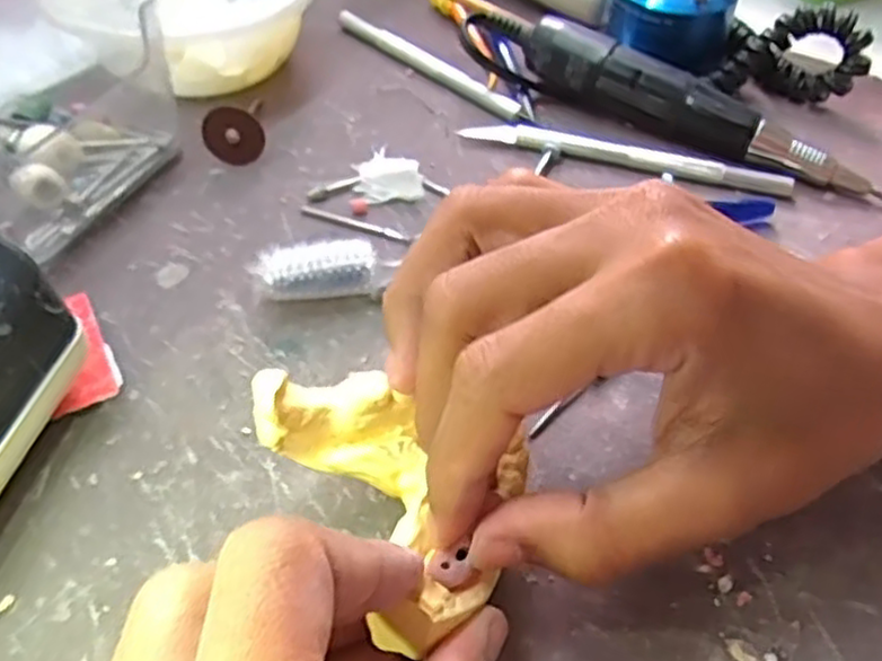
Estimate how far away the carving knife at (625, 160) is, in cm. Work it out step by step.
Edges: (469, 128), (795, 188)
Real span across the line of sight ~ 13.7 cm
Span in the image = sqrt((795 - 469)**2 + (188 - 128)**2) = 331 px
Focal length ~ 780 px
Distance from the camera = focal length * real span / span in the image = 780 * 13.7 / 331 = 32.3 cm
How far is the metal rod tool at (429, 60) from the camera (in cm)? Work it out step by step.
Edges: (338, 14), (521, 118)
Real span across the line of sight ~ 9.7 cm
Span in the image = sqrt((521 - 338)**2 + (118 - 14)**2) = 210 px
Distance from the camera = focal length * real span / span in the image = 780 * 9.7 / 210 = 36.0 cm
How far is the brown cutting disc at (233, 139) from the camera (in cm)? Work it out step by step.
Edges: (201, 135), (265, 136)
Real span across the line of sight ~ 2.5 cm
Span in the image = sqrt((265 - 201)**2 + (136 - 135)**2) = 64 px
Distance from the camera = focal length * real span / span in the image = 780 * 2.5 / 64 = 30.5 cm
